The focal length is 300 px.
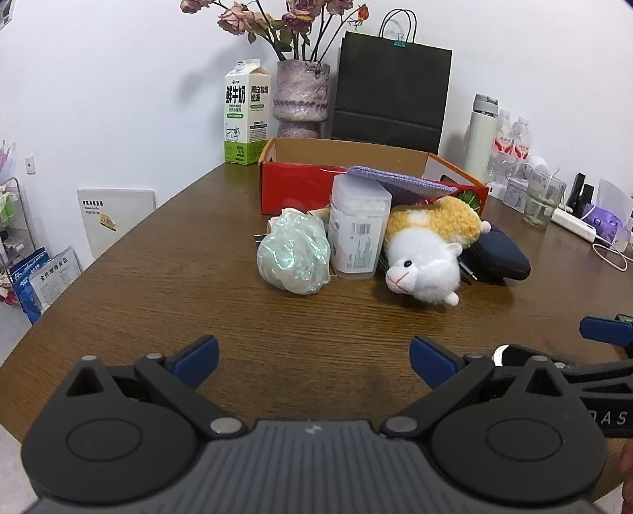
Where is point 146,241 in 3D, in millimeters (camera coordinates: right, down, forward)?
(-197, -19, 308)

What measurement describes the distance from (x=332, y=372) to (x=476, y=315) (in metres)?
0.150

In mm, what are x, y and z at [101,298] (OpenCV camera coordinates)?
(-194, 36, 218)

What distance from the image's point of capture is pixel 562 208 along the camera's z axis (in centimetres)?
67.2

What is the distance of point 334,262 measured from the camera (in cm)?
27.6

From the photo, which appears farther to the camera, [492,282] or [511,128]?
[511,128]

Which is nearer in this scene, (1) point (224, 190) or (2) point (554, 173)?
(1) point (224, 190)

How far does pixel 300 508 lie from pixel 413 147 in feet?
2.325

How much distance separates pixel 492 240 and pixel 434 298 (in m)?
0.135

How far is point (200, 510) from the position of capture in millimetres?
32

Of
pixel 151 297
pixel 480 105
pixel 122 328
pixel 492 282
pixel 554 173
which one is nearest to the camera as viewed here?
pixel 122 328

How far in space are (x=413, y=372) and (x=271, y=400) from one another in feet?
0.317

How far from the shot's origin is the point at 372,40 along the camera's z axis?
21.21 inches

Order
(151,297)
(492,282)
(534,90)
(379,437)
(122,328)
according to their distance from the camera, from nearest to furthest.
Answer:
1. (379,437)
2. (122,328)
3. (151,297)
4. (492,282)
5. (534,90)

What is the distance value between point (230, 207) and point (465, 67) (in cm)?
70.1

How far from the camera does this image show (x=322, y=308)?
24.1cm

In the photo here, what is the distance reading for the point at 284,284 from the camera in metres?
0.234

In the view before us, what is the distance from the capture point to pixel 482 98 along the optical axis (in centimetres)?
53.1

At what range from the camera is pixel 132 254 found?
0.283 meters

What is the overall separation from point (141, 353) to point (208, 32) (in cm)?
85.1

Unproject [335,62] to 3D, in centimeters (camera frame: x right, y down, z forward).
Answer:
(4.9, -49.5, 64.8)

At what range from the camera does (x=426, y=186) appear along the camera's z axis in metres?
0.246

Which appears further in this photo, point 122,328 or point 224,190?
point 224,190
